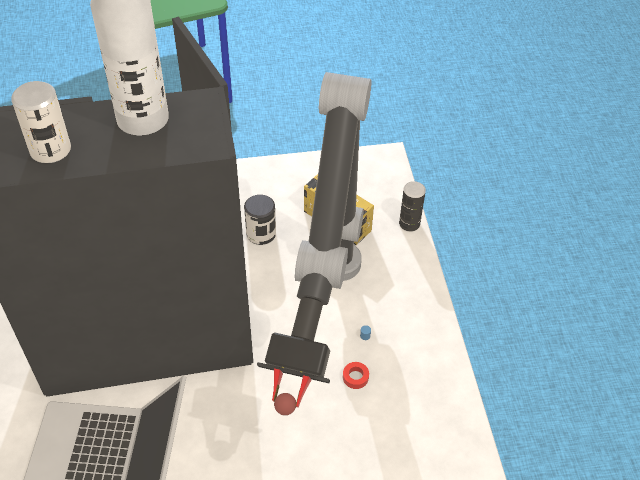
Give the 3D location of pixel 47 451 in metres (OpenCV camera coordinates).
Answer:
(-0.555, 0.431, 1.767)

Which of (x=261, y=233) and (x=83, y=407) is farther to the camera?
(x=261, y=233)

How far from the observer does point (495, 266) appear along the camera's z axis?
9.818 feet

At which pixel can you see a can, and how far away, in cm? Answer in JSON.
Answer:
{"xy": [412, 206], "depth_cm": 208.6}

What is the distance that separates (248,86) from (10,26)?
1.12 m

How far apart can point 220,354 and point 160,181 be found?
0.56 m

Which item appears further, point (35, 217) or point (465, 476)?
point (465, 476)

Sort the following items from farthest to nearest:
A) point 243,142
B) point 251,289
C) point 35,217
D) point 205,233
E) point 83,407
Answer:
point 243,142 > point 251,289 > point 83,407 > point 205,233 > point 35,217

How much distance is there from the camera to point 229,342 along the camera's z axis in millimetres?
1831

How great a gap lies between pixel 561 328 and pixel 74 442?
1.67m

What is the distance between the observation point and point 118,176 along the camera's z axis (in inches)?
54.96

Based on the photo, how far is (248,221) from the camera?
207.4 cm

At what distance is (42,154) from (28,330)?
43.8cm

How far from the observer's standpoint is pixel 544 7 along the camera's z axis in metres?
3.93

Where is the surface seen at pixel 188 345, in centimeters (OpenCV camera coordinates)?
(-27.4, 22.0, 181.0)

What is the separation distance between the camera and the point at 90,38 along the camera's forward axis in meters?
3.74

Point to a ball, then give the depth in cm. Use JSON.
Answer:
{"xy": [285, 404], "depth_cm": 152.7}

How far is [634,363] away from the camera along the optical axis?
2.76 meters

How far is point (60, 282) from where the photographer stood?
1.57m
